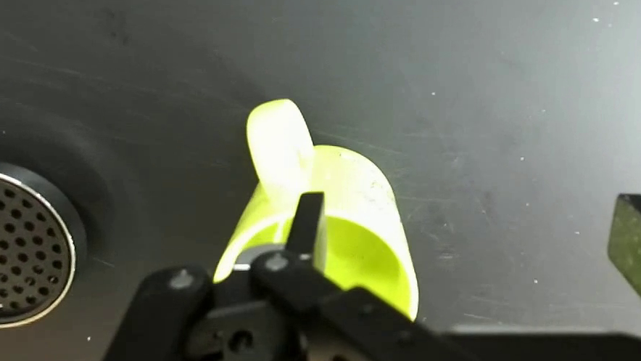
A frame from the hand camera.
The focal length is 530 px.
Need depth of the mug at (356, 201) from the camera.
0.227 m
I'm wondering how far the mug at (356, 201) is from point (144, 109).
0.142 m
Please estimate how far point (24, 288) lies from point (198, 104).
0.135 m
Please determine how far apart point (373, 37) and point (132, 213) are.
0.172 m
From where this photo was taken, how far away is point (24, 288)?
0.306 m
Now find how far point (188, 124) is from point (20, 208).
0.092 m
Does point (188, 124) sit beyond the 0.2 m mark from the camera?
yes
Tell me how far into the scene point (132, 213) sits, measured from the camera.
0.323 m
